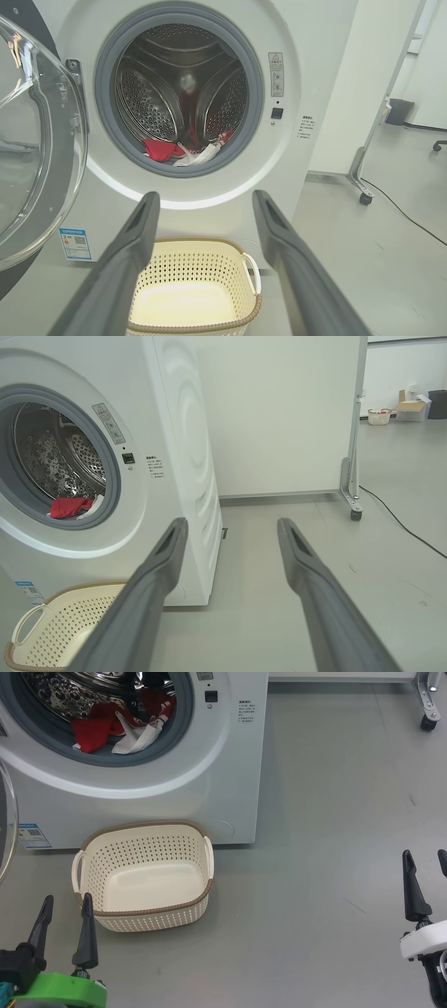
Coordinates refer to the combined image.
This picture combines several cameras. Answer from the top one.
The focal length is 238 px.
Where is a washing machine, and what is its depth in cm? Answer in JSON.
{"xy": [318, 58], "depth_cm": 41.8}
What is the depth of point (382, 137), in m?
2.320
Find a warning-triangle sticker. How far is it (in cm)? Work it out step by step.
Position in the image: (276, 73)
Edges: (275, 53), (278, 96)
Size in the image = sqrt((278 - 275)^2 + (96 - 53)^2) = 43 px
True size ≈ 7.9 cm
Depth = focal length * true size / size in the image = 238 * 7.9 / 43 = 43.7 cm
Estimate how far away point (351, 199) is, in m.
1.136
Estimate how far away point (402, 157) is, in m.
1.823
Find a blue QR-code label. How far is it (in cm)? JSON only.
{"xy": [75, 244], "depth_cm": 61.4}
